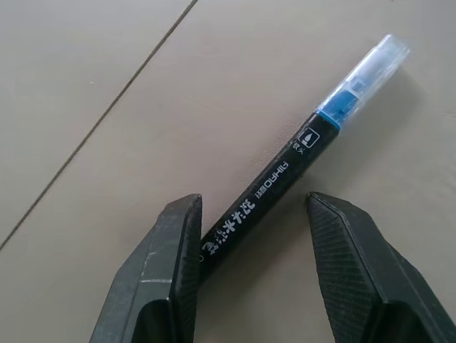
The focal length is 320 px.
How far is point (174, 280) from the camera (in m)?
0.064
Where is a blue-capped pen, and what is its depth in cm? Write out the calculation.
Position in the image: (378, 65)
Opposite edges: (200, 261), (399, 41)
Size in the image = sqrt((399 - 200)**2 + (261 - 41)**2) = 297 px
Real size ~ 8.8 cm
Depth = focal length * real size / size in the image = 320 * 8.8 / 297 = 9.5 cm
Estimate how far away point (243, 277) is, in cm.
10.3
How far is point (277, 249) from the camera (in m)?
0.103
